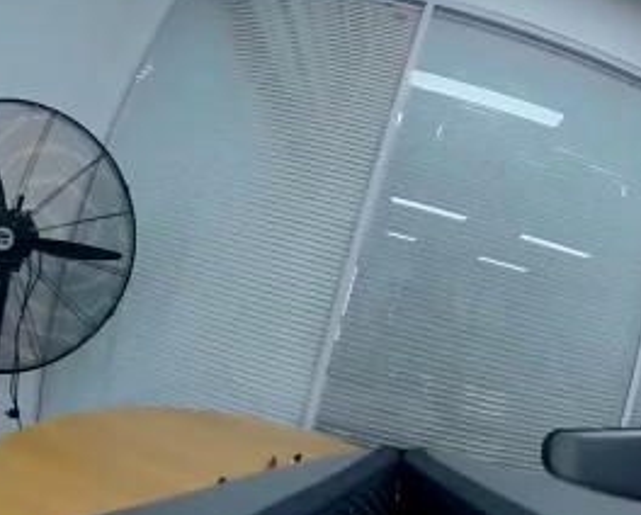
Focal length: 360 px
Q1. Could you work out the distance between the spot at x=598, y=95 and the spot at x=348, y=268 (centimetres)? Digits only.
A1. 123.9

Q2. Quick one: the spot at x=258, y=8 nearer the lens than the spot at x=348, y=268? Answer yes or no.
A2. no

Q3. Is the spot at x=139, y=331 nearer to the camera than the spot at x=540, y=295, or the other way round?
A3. spot at x=540, y=295

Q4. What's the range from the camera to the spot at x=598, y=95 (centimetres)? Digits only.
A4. 115.8

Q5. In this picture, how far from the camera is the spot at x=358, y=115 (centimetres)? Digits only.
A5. 127.0

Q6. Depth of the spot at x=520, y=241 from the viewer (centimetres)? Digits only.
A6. 112.0

